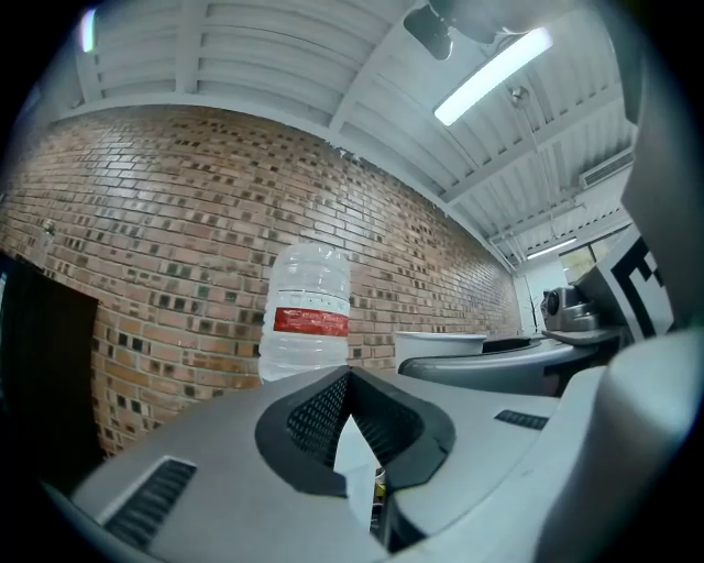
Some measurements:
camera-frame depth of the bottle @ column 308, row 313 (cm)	36.6
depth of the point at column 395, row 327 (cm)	89.1
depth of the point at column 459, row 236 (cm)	180.7
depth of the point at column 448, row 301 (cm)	125.0
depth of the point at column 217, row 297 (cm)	51.1
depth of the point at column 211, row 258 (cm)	53.1
